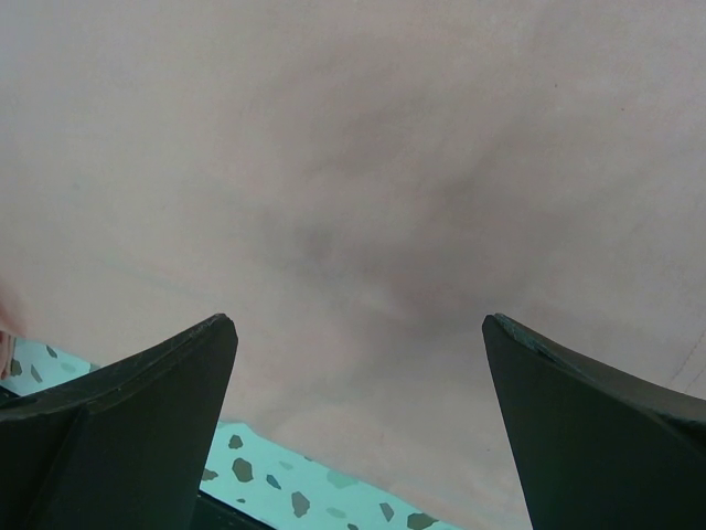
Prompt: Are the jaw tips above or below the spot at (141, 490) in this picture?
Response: above

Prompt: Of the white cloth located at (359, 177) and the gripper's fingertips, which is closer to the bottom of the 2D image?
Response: the gripper's fingertips

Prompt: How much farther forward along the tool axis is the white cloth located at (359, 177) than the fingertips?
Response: about 0.069 m

